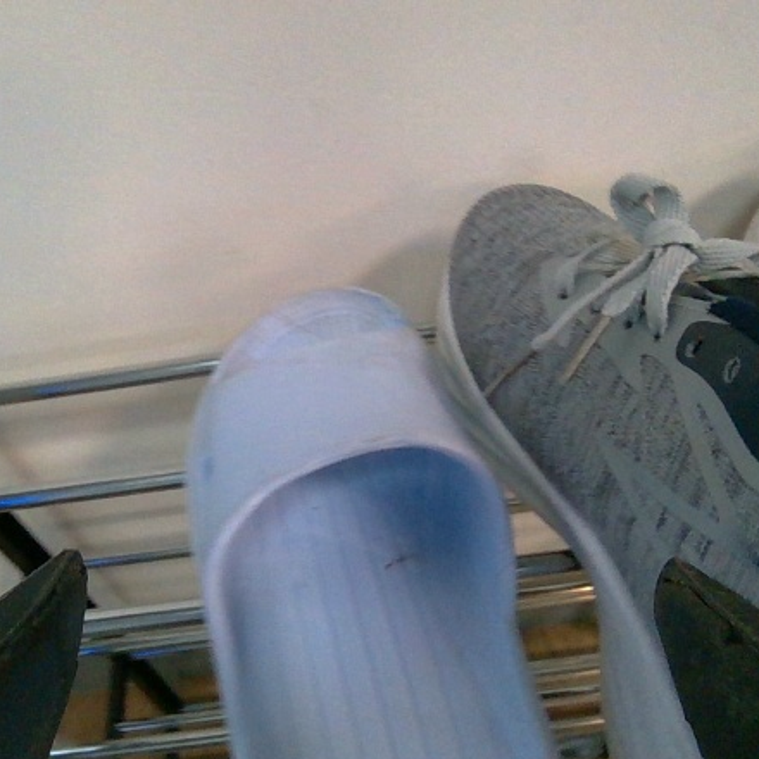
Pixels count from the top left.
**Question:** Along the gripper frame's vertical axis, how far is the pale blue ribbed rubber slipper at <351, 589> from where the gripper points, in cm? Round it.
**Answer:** Down 9 cm

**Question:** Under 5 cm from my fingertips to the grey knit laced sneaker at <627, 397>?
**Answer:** Nope

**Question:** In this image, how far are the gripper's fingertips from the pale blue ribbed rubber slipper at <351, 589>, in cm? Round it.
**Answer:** 12 cm

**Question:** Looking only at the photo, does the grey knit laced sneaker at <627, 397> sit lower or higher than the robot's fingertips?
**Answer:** Higher

